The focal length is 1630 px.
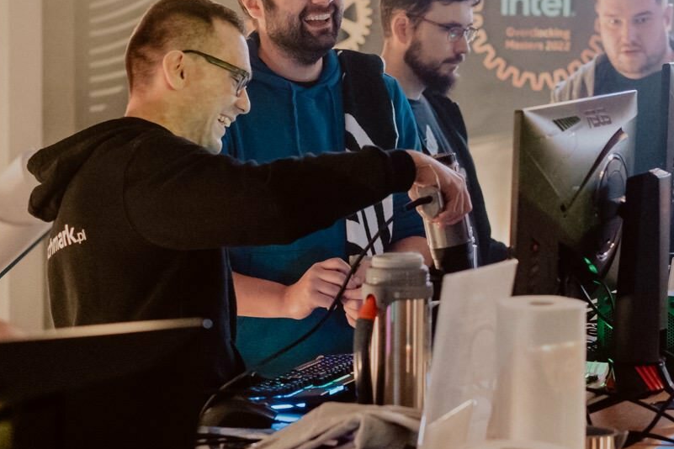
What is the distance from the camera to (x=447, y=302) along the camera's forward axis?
6.18 ft

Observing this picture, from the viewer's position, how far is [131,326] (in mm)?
1288

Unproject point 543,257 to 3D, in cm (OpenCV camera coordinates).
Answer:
(31, 5, 247)

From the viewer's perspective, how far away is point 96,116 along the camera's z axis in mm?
6260

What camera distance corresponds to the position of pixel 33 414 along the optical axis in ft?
3.97

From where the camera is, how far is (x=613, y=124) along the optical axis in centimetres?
269

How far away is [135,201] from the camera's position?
2.49 m

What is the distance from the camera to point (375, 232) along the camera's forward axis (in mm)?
3463

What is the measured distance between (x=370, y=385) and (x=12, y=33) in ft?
13.9

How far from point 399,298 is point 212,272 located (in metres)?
0.44

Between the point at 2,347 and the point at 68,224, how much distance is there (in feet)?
4.55

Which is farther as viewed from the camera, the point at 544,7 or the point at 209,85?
the point at 544,7

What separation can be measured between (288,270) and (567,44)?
2795mm

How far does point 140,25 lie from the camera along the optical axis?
2747 millimetres

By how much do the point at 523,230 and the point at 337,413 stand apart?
0.45 meters

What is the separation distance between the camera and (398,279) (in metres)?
2.26

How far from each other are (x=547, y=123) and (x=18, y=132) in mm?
4122

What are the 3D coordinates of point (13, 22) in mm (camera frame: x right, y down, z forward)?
(-1223, -768, 6240)

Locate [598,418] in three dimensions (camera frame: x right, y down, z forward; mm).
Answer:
(397, 294, 2471)

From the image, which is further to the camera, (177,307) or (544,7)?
(544,7)
